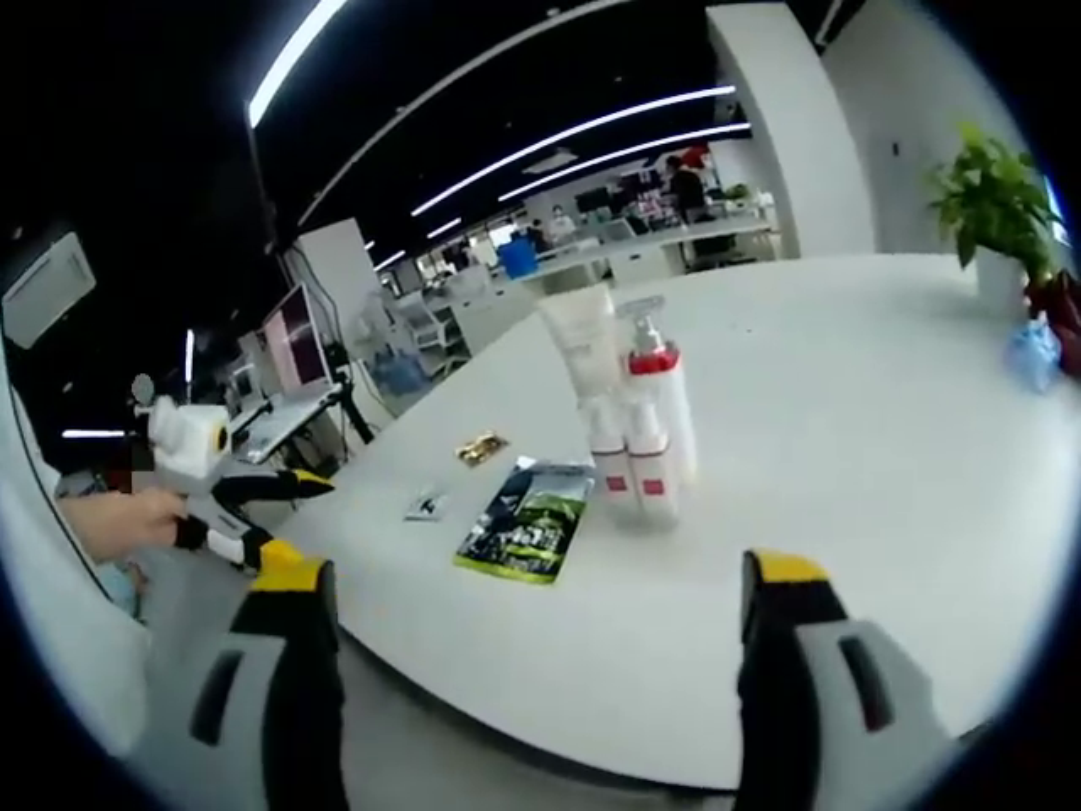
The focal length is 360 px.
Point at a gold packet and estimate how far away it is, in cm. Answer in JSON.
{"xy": [490, 443], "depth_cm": 50.0}
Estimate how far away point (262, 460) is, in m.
0.51
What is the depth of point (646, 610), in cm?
20.3
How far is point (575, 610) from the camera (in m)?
0.22
